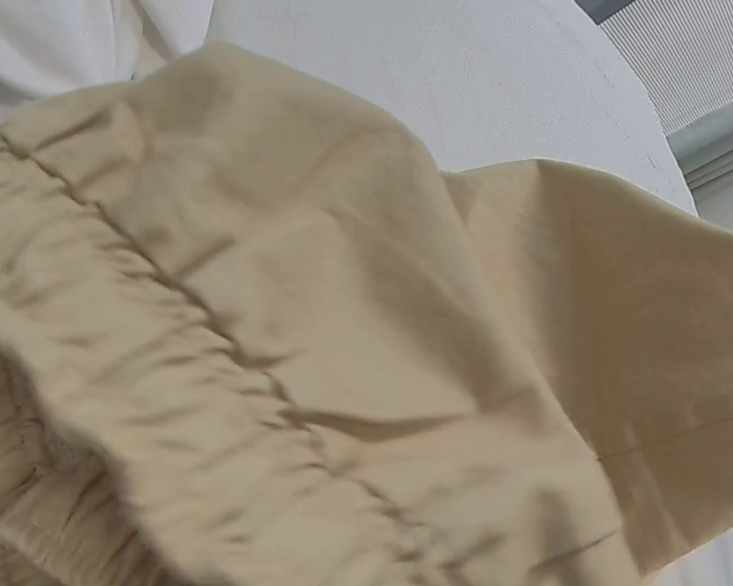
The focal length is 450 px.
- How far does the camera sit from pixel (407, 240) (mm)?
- 107 millimeters.
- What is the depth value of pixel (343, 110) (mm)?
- 115 millimeters.
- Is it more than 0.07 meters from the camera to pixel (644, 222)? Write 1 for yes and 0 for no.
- 1
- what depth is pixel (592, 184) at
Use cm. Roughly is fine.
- 19 centimeters.
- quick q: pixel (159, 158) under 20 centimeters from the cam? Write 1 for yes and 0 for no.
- 1
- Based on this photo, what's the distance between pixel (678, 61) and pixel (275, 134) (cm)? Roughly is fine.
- 180 centimeters.
